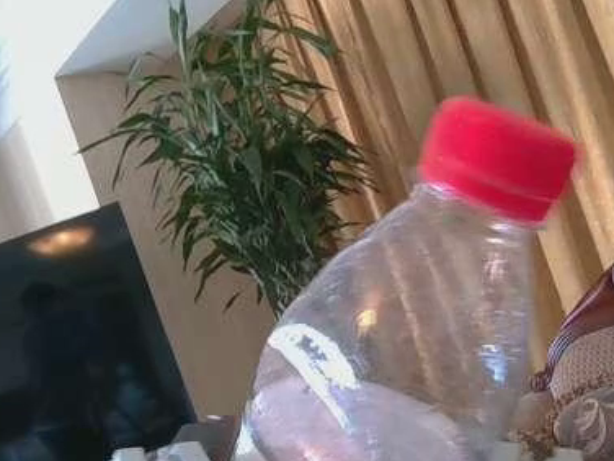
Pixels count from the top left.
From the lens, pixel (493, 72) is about 2.25 m away.
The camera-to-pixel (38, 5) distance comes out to 2.61 m.
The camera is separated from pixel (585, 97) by 2.07 m.
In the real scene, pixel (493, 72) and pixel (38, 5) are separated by 1.78 m, point to point.
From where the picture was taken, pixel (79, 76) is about 2.78 m away.
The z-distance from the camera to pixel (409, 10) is 2.43 m.
